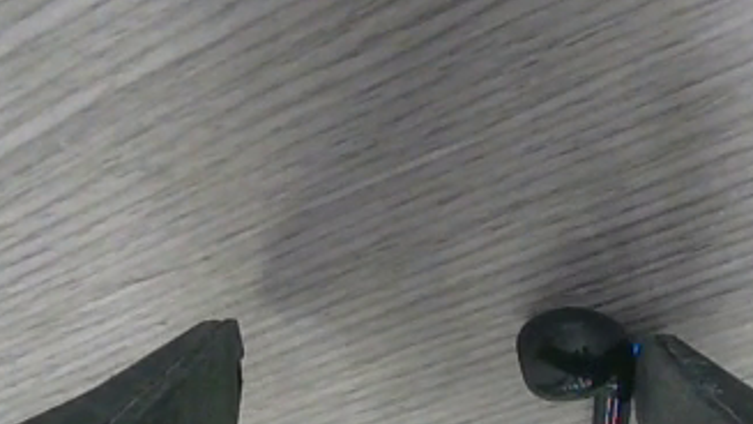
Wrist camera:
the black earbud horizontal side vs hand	right
